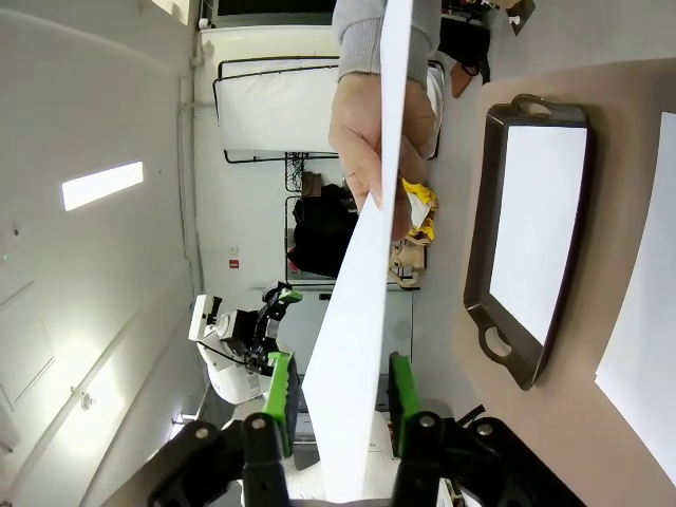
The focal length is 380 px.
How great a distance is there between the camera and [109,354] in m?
2.337

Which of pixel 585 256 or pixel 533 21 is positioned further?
pixel 533 21

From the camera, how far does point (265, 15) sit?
3.581 m

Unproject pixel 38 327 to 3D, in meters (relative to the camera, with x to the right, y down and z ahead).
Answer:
(-1.678, 0.356, 1.623)

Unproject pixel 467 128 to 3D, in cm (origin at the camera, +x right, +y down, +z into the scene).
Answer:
(102.3, -109.6, 284.8)

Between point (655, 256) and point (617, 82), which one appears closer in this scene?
point (655, 256)

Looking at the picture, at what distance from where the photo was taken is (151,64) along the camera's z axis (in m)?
2.883

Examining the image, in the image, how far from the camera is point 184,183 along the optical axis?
12.678ft

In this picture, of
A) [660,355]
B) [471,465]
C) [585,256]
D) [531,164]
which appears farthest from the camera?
[531,164]

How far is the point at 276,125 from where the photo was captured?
3.672 metres

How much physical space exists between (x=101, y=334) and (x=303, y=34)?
3.488 meters

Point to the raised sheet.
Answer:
(364, 275)

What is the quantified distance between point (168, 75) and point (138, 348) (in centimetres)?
265.7

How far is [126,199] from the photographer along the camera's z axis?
8.870 feet

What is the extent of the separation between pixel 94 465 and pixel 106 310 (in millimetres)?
1118

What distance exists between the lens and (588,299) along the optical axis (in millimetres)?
387

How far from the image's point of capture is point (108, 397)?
224.4cm

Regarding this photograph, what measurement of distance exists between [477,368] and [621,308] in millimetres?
412
